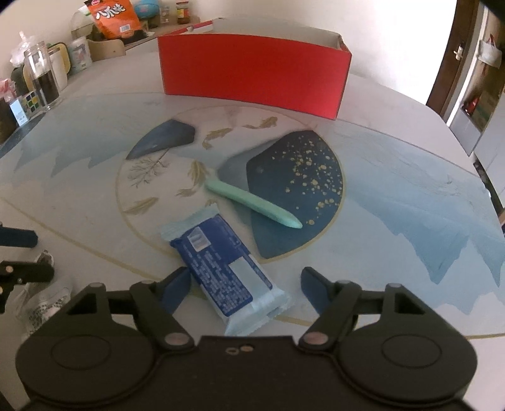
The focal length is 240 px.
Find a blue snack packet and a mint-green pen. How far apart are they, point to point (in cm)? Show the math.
Blue snack packet: pixel (240, 291), depth ≈ 12.9 cm
Mint-green pen: pixel (216, 186), depth ≈ 21.1 cm
Difference across the image ≈ 7.4 cm
Depth difference = 21.1 − 12.9 = 8.2 cm
Distance = √(difference across the image² + depth difference²) = √(7.4² + 8.2²) = 11.0 cm
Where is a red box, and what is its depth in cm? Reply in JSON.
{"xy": [284, 64], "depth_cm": 25.8}
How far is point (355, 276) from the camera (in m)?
0.167
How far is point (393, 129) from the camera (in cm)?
31.4
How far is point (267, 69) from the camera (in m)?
0.270
